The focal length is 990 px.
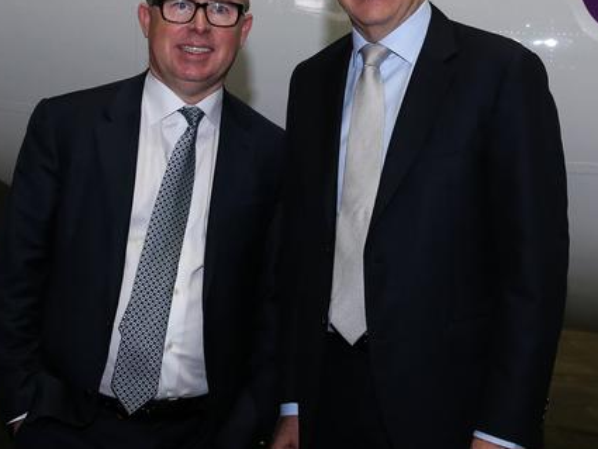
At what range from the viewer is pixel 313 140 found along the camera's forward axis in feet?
7.01

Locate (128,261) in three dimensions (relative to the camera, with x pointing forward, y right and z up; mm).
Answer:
(2072, -358, -77)

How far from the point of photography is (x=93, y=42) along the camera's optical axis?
3187 mm

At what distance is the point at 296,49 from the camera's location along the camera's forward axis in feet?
10.3

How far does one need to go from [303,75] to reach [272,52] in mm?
900

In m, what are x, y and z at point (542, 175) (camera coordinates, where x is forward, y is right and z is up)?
(1.93, 0.47, 0.10)

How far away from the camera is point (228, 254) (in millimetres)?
2099

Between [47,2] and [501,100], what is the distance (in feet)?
5.96

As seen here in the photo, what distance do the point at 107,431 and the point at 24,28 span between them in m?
1.66

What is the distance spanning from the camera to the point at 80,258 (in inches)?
80.9

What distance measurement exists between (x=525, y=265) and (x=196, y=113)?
0.76 metres

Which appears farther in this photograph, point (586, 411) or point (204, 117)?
point (586, 411)

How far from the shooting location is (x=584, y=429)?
230 inches

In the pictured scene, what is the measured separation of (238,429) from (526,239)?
2.36ft

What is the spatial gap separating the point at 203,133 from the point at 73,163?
290 mm

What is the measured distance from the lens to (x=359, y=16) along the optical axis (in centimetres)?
202

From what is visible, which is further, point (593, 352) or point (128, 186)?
point (593, 352)

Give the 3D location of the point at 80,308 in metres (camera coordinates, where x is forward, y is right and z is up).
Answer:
(2.05, -0.45, -0.18)

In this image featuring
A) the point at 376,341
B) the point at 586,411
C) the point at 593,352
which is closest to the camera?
the point at 376,341

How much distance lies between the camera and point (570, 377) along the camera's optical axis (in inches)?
294

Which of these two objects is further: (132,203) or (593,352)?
(593,352)

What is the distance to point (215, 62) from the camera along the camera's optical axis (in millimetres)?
2054

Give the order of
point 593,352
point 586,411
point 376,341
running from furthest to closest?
point 593,352 → point 586,411 → point 376,341
